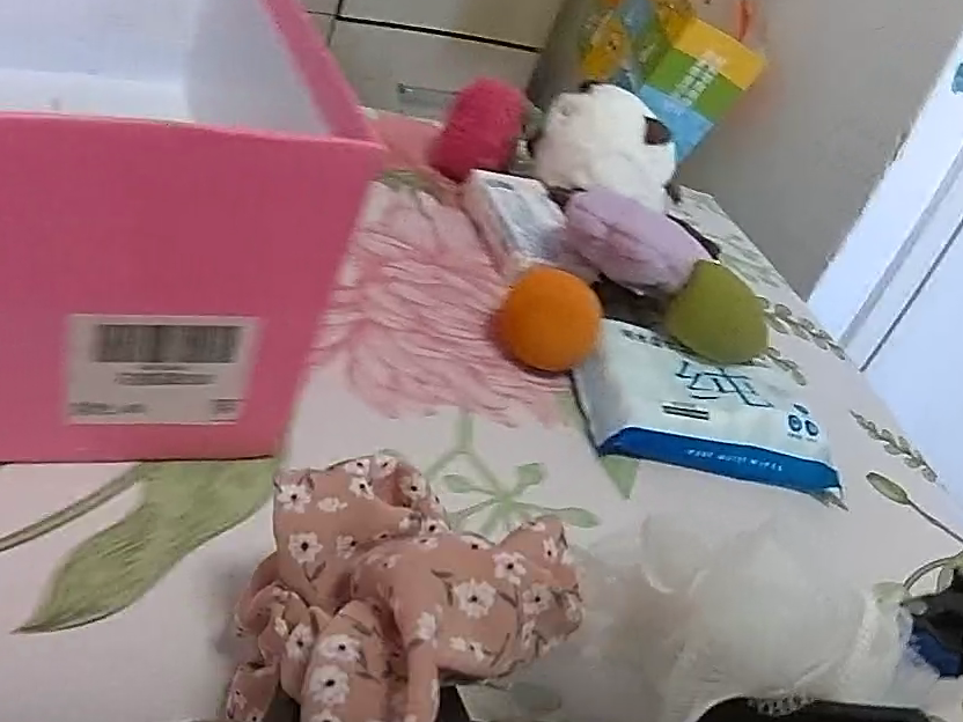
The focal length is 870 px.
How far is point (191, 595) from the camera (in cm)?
22.7
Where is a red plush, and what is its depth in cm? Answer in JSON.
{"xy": [485, 119], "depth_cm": 41.7}
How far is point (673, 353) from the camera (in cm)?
35.8
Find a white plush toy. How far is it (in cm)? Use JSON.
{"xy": [601, 140], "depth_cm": 39.8}
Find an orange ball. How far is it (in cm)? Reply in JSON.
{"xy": [550, 317], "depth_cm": 32.7}
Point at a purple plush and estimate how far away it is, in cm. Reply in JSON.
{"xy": [626, 238], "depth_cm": 33.7}
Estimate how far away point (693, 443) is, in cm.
31.9
